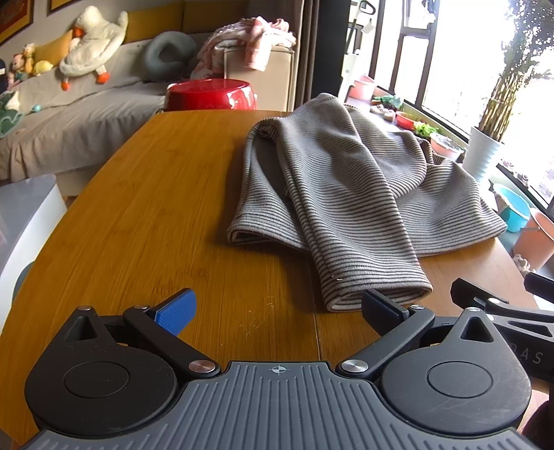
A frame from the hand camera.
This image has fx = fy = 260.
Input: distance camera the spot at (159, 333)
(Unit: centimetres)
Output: 7.6 cm
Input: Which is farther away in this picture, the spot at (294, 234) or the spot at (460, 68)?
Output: the spot at (460, 68)
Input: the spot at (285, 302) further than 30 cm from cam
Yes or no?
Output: no
